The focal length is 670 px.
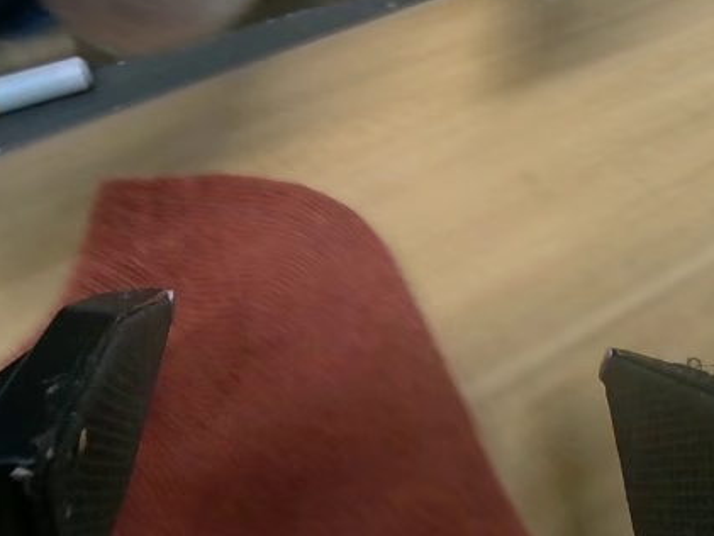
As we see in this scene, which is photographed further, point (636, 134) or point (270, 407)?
point (636, 134)

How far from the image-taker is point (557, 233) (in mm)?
163

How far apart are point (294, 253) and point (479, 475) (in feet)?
0.215

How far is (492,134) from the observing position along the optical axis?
0.595ft

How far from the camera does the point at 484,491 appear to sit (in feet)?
0.402

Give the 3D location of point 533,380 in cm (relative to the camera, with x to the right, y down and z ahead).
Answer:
(3.6, 2.4, 13.9)

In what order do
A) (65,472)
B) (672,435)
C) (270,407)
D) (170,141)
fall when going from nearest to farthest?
(65,472) → (672,435) → (270,407) → (170,141)

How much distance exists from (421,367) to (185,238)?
0.207 ft

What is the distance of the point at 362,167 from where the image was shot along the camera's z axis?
175 mm

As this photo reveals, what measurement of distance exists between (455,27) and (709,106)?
0.245 ft

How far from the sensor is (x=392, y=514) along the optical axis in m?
0.117

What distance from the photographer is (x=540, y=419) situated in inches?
5.25

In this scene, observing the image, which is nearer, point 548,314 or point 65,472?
point 65,472

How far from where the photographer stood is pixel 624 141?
0.179 metres

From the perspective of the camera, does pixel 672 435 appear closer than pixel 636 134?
Yes

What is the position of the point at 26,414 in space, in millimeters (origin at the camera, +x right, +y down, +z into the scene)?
(-32, 14, 64)

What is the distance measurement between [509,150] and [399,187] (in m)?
0.032

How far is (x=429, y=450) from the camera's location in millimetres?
127

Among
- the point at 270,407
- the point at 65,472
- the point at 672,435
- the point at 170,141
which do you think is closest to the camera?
the point at 65,472

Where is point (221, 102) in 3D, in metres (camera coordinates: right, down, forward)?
(-0.038, -0.046, 0.189)

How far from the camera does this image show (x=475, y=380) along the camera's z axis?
0.454 ft

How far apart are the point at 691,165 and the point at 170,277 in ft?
0.437

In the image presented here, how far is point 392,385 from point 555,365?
35 mm
